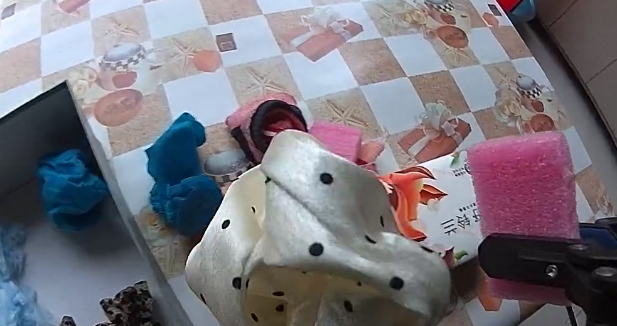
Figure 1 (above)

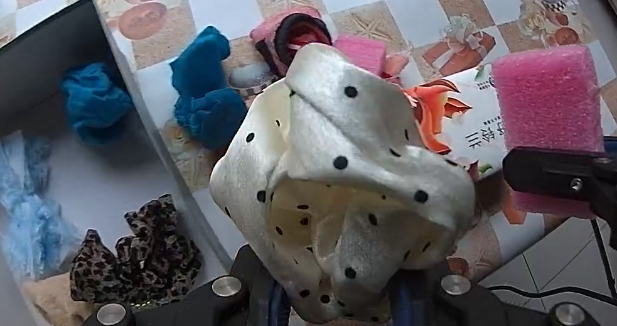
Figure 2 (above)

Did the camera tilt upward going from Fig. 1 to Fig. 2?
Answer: No
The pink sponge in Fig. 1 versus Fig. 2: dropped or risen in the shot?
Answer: Dropped
